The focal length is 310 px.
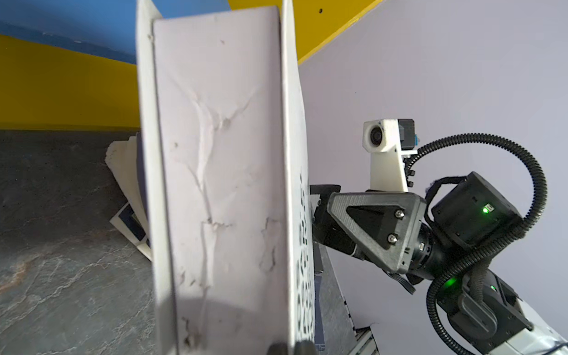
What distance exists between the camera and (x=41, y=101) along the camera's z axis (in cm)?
34.2

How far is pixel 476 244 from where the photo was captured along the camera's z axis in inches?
12.48

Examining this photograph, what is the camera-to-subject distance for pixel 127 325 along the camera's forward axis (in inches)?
13.11

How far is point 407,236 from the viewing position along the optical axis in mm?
257

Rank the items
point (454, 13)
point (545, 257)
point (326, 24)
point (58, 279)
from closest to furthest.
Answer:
point (58, 279)
point (326, 24)
point (545, 257)
point (454, 13)

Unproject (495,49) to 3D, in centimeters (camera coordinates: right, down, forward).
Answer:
(45.1, -25.4, 66.1)

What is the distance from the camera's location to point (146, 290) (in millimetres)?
363

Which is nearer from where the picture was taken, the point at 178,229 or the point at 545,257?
the point at 178,229

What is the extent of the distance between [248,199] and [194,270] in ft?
0.080

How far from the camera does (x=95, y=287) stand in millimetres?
323

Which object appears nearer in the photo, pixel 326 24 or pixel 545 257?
pixel 326 24

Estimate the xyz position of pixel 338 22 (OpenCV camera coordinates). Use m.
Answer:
(0.075, -0.197, 0.427)

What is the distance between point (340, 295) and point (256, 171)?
2.342 ft

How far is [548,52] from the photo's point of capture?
2.029ft

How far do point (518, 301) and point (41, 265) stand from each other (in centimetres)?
49.5

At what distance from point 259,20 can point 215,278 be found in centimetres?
6.9

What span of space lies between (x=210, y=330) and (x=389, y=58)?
80.0cm

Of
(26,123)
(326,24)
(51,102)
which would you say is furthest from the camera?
(326,24)

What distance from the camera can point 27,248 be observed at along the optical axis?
0.291 metres

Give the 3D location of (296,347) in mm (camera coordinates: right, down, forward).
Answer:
(4, 45, 86)

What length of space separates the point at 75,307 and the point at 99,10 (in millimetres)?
265

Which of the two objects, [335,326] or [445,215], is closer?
[445,215]

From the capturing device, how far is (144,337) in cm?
34.2
